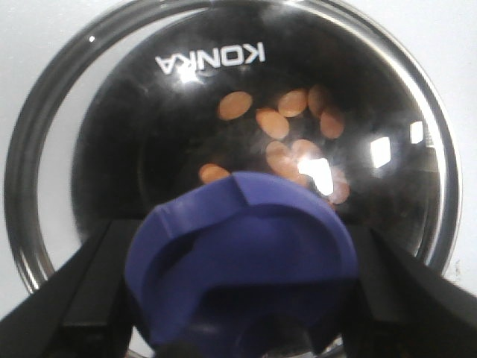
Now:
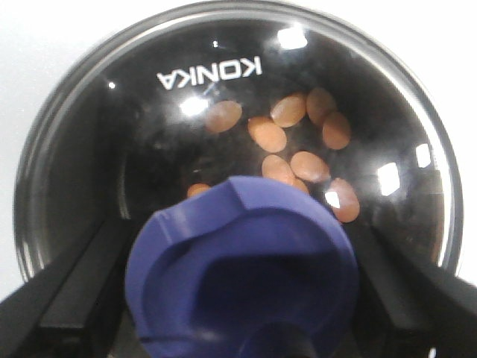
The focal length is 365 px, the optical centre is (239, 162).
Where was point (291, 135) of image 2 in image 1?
[293, 124]
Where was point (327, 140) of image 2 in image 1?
[324, 130]
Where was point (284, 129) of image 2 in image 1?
[287, 118]
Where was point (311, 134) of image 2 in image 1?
[311, 125]
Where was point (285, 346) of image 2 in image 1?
on the gripper
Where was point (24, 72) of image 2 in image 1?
hidden
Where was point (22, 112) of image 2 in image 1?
hidden
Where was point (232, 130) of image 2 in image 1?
[242, 117]
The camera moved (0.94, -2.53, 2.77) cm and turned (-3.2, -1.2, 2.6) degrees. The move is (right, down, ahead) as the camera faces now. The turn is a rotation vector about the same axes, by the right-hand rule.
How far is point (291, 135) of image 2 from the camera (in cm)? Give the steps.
Same point in image 1: (293, 124)
Lens distortion: small
Without the rotation = (293, 124) rotated by (3.2, 1.2, -2.6) degrees = (299, 100)
Parallax in y = 100 − 135 = -35 px
Pixels from centre = 100 − 162 = -62 px
Depth = (focal length × move down − pixels from centre × move ahead) ÷ parallax = (365 × (-2.53) − (-62) × 2.77) ÷ (-35) = (-923.45 − (-171.74)) ÷ (-35) = -751.71 ÷ (-35) = 21.5 cm
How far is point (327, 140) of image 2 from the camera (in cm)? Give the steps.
Same point in image 1: (324, 130)
Lens distortion: small
Without the rotation = (324, 130) rotated by (3.2, 1.2, -2.6) degrees = (331, 105)
Parallax in y = 105 − 140 = -35 px
Pixels from centre = 105 − 162 = -57 px
Depth = (focal length × move down − pixels from centre × move ahead) ÷ parallax = (365 × (-2.53) − (-57) × 2.77) ÷ (-35) = (-923.45 − (-157.89)) ÷ (-35) = -765.56 ÷ (-35) = 21.9 cm
